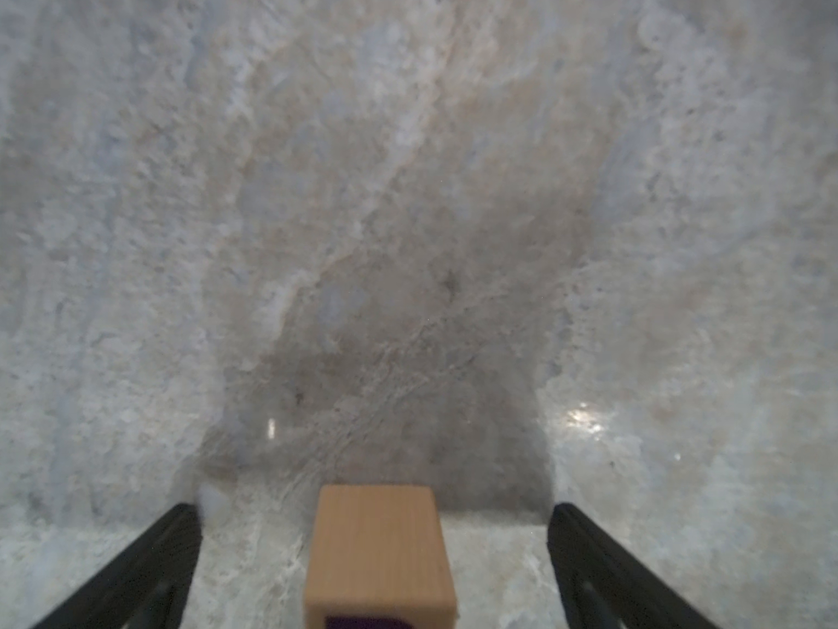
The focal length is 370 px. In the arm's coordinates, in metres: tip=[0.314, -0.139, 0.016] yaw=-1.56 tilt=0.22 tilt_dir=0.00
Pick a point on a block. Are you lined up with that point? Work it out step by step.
Block: pixel (378, 569)
Spot straight below the gripper: (376, 517)
Offset right in the picture ≈ 0.000 m
Offset up in the picture ≈ 0.006 m, after correcting for the viewing angle (in raw pixels, the point is below the landing spot)
Picture right, in the arm's axes = (cos(yaw), sin(yaw)) = (cos(-1.56), sin(-1.56)) = (0.011, -1.000)
Picture up, in the arm's axes = (-sin(yaw), cos(yaw)) = (1.000, 0.011)
Move = offset right × picture right + offset up × picture up = 0.000 × (0.011, -1.000) + 0.006 × (1.000, 0.011) = (0.006, 0.000) m
Target = tip + move = (0.314, -0.139) + (0.006, 0.000) = (0.320, -0.139) m
Distance to move = √(0.006² + 0.000²) = 0.006 m
Lined up (within 0.02 m)? 0.006 < 0.02, so yes
